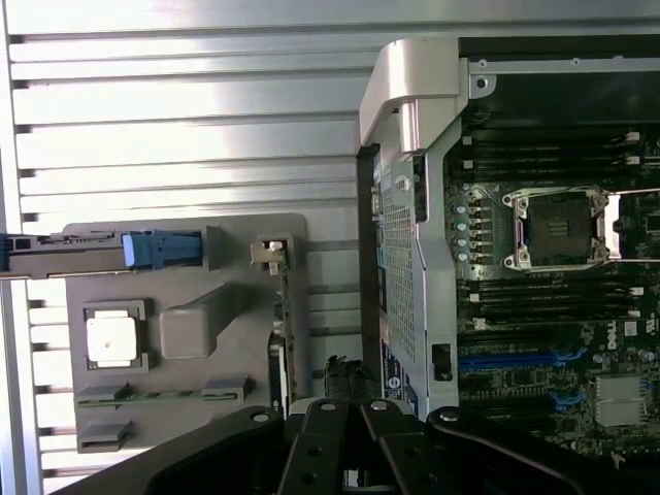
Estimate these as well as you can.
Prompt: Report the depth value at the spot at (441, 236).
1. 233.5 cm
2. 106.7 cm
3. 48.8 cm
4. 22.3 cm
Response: 4

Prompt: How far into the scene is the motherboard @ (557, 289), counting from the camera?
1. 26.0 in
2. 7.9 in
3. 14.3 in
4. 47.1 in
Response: 3

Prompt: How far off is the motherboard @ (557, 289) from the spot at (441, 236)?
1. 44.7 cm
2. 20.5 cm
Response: 2

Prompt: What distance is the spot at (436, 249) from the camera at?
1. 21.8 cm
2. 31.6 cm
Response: 1

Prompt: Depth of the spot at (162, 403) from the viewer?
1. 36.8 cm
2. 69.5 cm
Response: 1

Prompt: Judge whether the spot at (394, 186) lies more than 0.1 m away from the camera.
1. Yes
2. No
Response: 1

